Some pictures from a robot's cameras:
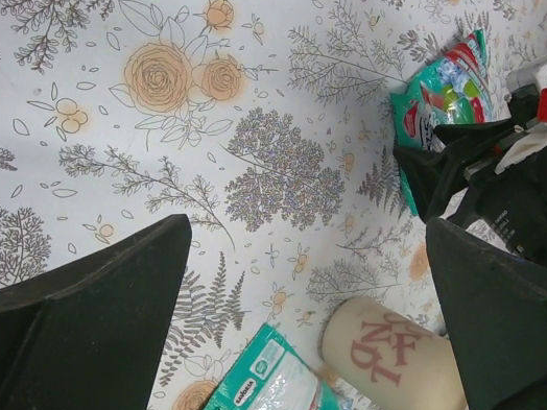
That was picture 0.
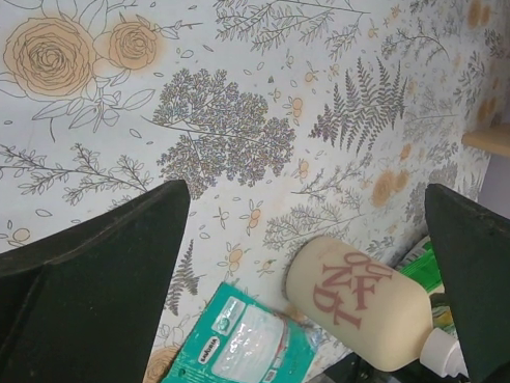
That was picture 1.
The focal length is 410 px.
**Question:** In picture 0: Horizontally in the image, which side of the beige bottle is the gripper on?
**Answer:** Left

